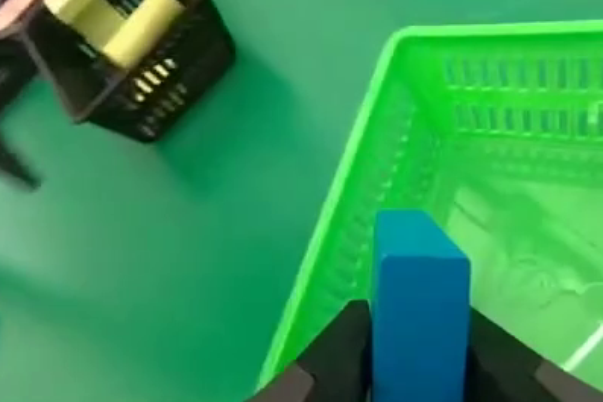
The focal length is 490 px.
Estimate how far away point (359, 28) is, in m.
0.280
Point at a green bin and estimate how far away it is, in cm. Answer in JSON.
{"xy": [573, 187], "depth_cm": 19.3}
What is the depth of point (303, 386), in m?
0.066
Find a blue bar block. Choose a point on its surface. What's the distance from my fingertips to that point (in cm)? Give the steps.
Where the fingertips would meet: pixel (395, 318), depth ≈ 10.9 cm
Blue bar block: pixel (421, 287), depth ≈ 7.6 cm
Ahead = object depth − fingertip depth = 7.6 − 10.9 = -3.3 cm
Right of the fingertips ≈ 0.1 cm
Down from the fingertips ≈ -1.0 cm
Total distance = √(ahead² + right² + down²) = √((-3.3)² + 0.1² + (-1.0)²) = 3.4 cm
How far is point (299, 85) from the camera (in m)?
0.284
